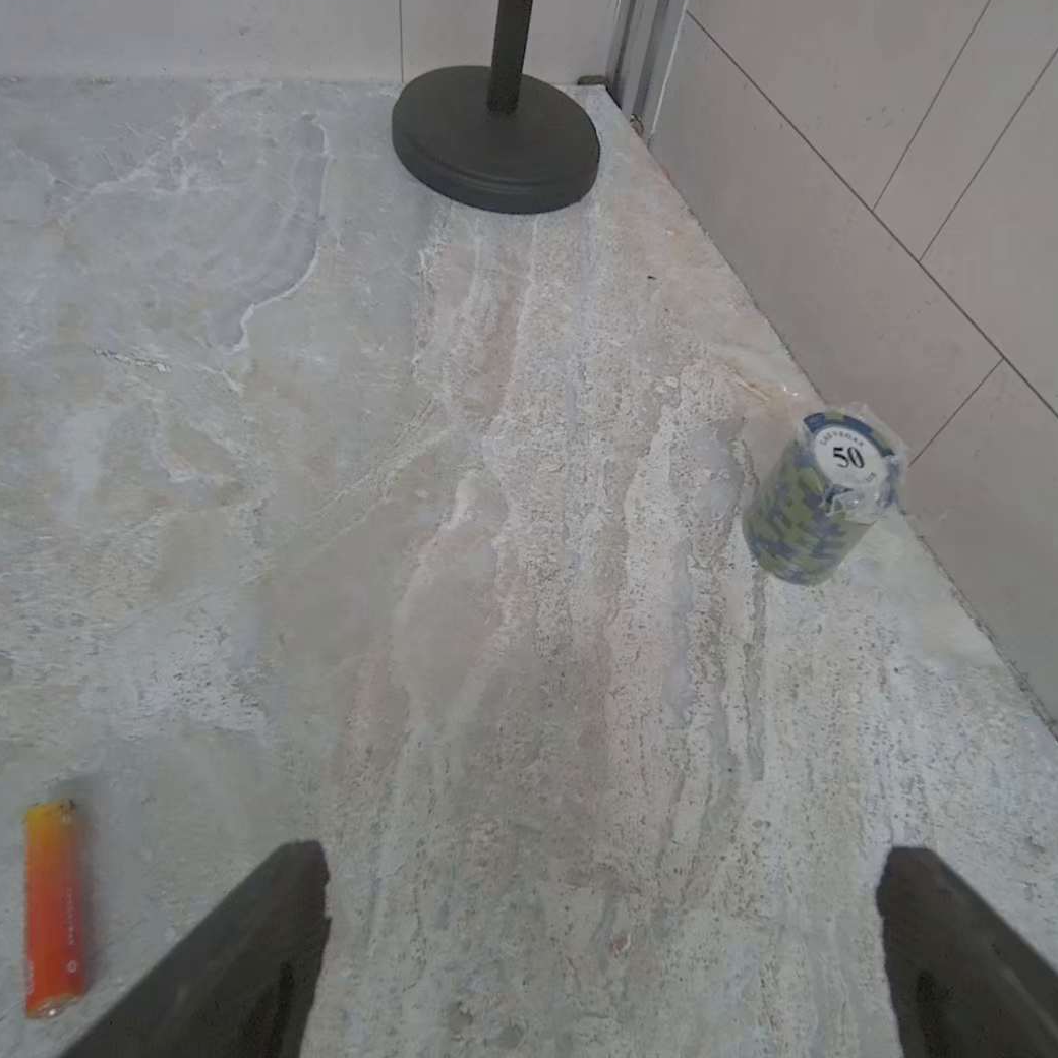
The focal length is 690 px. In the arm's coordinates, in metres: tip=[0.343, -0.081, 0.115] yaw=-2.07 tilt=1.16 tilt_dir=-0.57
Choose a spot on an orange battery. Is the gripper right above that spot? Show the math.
Orange battery: pixel (56, 971)
Going straight down, the gripper lands at: (531, 974)
Gap right in the picture ≈ -0.108 m
Gap up in the picture ≈ -0.004 m
Picture right, in the arm's axes = (cos(yaw), sin(yaw)) = (cos(-2.07), sin(-2.07)) = (-0.479, -0.878)
Picture up, in the arm's axes = (-sin(yaw), cos(yaw)) = (0.878, -0.479)
Move = gap right × picture right + gap up × picture up = -0.108 × (-0.479, -0.878) + (-0.004) × (0.878, -0.479) = (0.048, 0.097) m
Target = tip + move = (0.343, -0.081) + (0.048, 0.097) = (0.391, 0.016) m
Length of the move = √(0.048² + 0.097²) = 0.108 m
Lined up (within 0.02 m)? 0.108 ≥ 0.02, so no
